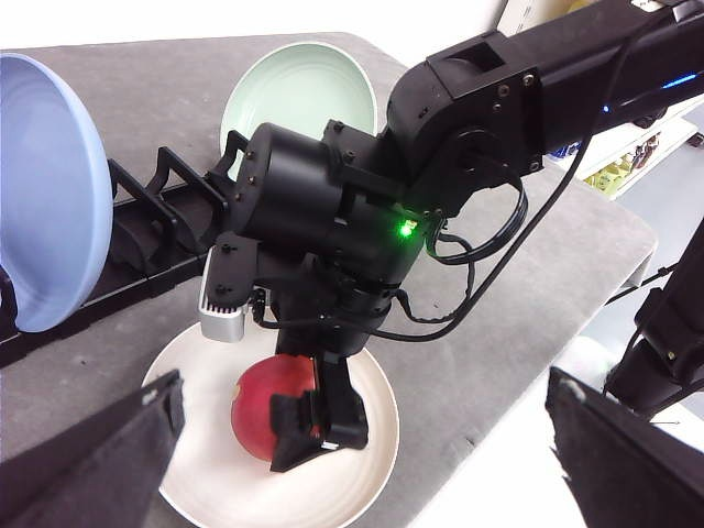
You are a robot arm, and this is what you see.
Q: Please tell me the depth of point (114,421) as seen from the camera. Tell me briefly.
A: Depth: 9.6 centimetres.
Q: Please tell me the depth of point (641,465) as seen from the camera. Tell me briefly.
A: Depth: 8.5 centimetres.
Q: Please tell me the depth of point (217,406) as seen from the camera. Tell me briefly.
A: Depth: 40.1 centimetres.
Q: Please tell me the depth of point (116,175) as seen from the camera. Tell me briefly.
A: Depth: 47.4 centimetres.
